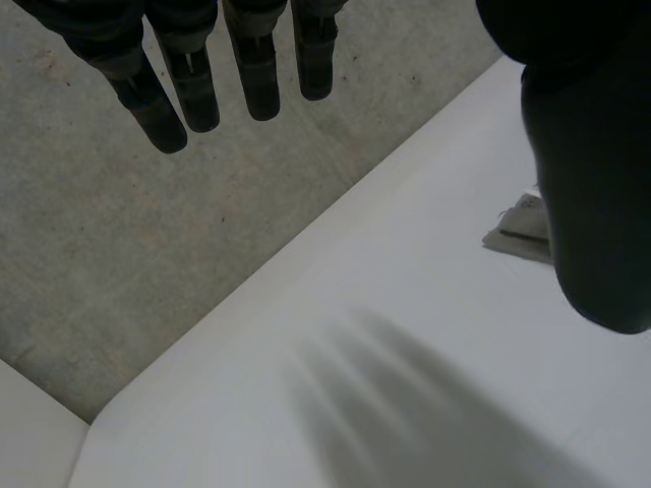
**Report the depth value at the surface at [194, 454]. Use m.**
0.328

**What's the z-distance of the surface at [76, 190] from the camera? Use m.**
0.556

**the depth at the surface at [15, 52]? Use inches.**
20.1

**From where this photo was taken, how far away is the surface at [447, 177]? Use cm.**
46.4

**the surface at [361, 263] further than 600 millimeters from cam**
No

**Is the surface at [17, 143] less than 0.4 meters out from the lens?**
No

